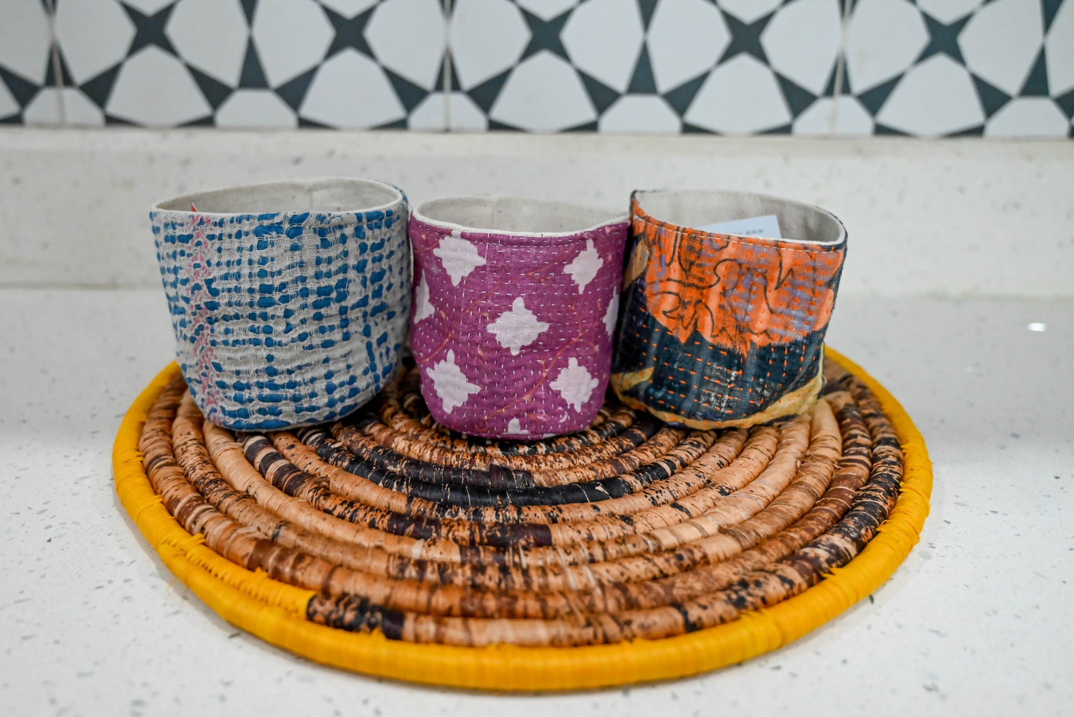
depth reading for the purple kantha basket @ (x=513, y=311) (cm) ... 42.8
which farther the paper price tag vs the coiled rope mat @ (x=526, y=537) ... paper price tag
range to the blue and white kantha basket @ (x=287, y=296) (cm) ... 42.4
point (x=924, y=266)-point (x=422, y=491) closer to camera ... point (x=422, y=491)
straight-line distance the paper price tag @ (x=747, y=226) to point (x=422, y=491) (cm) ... 19.7
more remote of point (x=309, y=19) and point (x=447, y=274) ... point (x=309, y=19)
